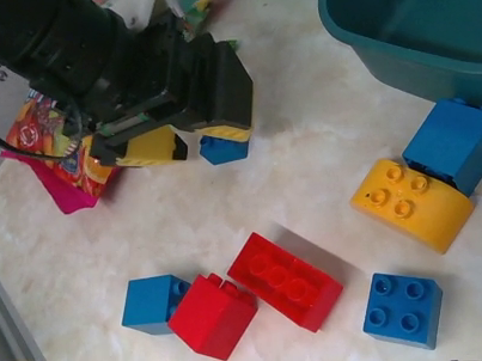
Input: What does the red lego at [284, 280] measure across?
Output: 3.0 cm
Input: Estimate the distance from the camera to the orange-yellow brick at [414, 202].
Output: 25.1 cm
Input: Is the blue brick at [403, 304] more than 7 cm wide, edge to edge?
Output: No
Input: The red lego at [284, 280] or the blue brick at [403, 304]: which one is farther away from the camera?
Output: The red lego
Input: gripper aperture needed for the orange-yellow brick at [414, 202]?
Output: 3.2 cm
